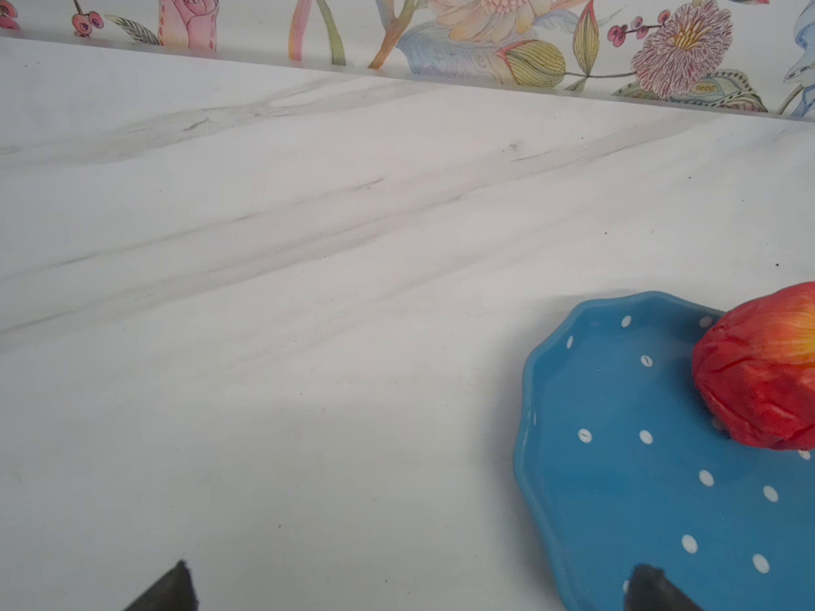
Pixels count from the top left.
To centre the apple in the frame, would a left or right pan of the camera help?
right
If this photo were rotated 180 degrees, would the apple end up right of centre?
no
Which way should a virtual pan shift the view, left or right, so that the fruit bowl at x=787, y=537 drifts toward the centre?
right
Which thirds line could the fruit bowl at x=787, y=537 reach without crossing the centre of the frame: left or right?
right
